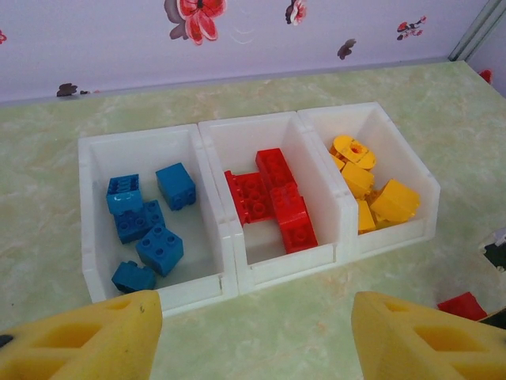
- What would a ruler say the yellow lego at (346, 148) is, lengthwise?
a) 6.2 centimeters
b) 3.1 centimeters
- a
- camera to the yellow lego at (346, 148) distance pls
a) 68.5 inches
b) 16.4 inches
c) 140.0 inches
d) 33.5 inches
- b
